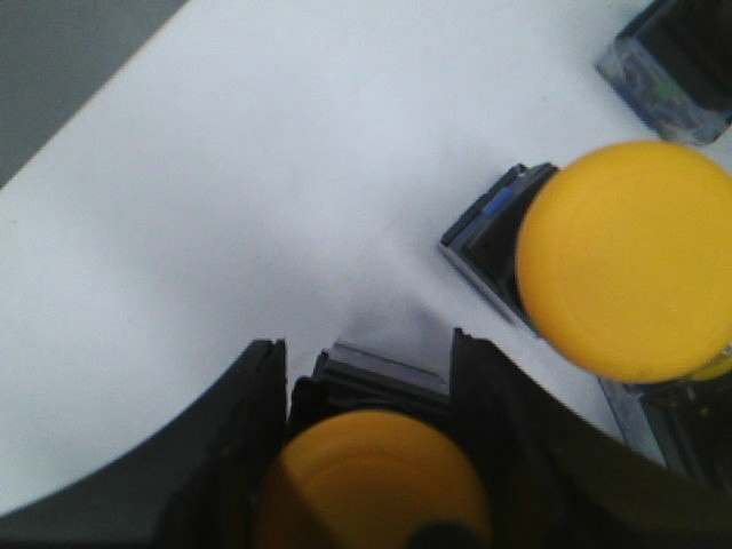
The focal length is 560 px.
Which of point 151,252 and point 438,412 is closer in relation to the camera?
point 438,412

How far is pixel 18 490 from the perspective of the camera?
0.16m

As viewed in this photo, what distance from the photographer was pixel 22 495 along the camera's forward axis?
157 millimetres

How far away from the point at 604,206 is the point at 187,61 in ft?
0.40

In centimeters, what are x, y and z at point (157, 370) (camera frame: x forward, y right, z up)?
(15.8, -5.9, -3.4)

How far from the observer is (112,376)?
6.20 inches

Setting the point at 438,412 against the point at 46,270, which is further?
the point at 46,270

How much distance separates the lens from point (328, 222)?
6.28 inches

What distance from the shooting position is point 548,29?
16.1cm

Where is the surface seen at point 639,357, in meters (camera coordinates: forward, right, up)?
(0.087, 0.042, -0.017)

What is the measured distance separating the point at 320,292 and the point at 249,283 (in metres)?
0.02

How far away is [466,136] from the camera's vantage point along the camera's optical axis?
161 mm

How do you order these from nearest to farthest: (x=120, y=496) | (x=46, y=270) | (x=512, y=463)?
(x=120, y=496) → (x=512, y=463) → (x=46, y=270)

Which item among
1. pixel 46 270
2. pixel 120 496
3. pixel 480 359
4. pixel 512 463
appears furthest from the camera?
pixel 46 270

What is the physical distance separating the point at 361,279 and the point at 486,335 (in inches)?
1.56

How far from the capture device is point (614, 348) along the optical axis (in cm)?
8.6

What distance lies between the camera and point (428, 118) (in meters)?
0.16

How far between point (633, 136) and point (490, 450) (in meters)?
0.11

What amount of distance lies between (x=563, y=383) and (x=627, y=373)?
0.262ft

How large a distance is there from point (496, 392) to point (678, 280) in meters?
0.03

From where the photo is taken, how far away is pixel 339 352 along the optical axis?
0.15m

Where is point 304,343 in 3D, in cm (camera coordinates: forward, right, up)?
(16.0, -1.8, -2.7)

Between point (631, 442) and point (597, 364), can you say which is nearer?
point (597, 364)
